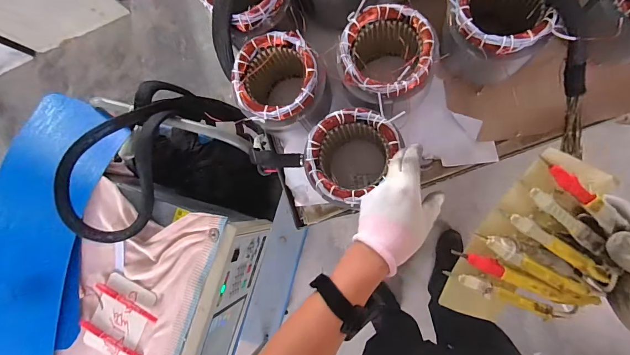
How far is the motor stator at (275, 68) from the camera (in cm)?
61.2
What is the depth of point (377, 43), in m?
0.514
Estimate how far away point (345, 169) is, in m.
0.532
